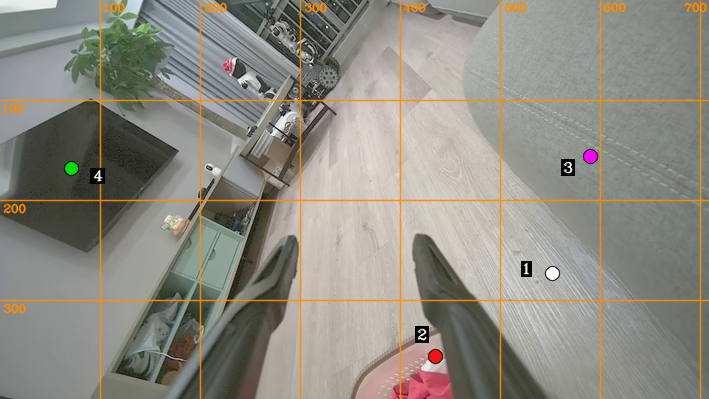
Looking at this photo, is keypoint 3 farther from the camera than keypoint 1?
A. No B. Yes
A.
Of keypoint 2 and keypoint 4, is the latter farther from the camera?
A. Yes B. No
A.
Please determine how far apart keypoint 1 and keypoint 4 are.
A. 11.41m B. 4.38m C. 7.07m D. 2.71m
D.
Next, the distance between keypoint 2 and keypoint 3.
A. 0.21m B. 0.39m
B.
